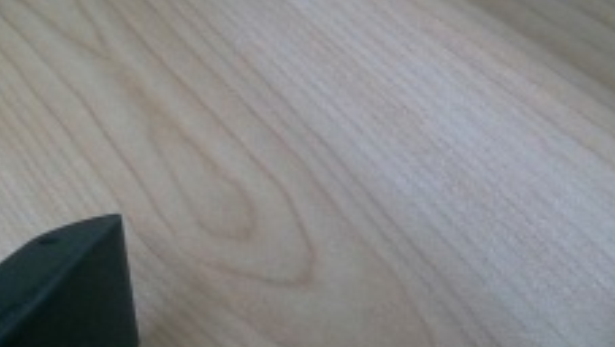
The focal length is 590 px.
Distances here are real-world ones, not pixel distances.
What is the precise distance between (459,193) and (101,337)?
0.075 metres

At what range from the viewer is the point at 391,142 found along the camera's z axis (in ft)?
0.426

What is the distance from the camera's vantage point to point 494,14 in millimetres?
146

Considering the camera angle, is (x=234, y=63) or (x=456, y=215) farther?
(x=234, y=63)

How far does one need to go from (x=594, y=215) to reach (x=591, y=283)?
15mm

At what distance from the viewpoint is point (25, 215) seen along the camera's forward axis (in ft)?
0.415

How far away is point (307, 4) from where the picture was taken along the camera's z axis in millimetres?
151

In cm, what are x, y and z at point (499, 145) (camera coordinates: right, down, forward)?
(4.3, -0.6, 12.8)

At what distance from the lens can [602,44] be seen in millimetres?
140

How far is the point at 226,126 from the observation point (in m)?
0.134

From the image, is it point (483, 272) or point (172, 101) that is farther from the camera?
point (172, 101)

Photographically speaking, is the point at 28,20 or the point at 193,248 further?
the point at 28,20

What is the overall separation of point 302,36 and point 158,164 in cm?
4.6

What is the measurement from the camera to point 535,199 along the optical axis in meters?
0.121

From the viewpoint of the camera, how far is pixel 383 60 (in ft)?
0.462

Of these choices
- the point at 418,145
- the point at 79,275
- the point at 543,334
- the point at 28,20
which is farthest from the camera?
the point at 28,20

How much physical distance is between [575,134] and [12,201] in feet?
0.402

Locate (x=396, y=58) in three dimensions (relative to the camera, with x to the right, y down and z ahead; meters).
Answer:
(0.022, -0.028, 0.141)

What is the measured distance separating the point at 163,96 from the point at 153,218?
31mm

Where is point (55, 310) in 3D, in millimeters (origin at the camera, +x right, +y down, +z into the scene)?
(-28, 16, 69)

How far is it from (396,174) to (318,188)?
0.056 feet

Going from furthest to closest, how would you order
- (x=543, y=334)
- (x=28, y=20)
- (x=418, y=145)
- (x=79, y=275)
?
(x=28, y=20) > (x=418, y=145) > (x=543, y=334) > (x=79, y=275)

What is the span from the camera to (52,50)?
5.82 inches
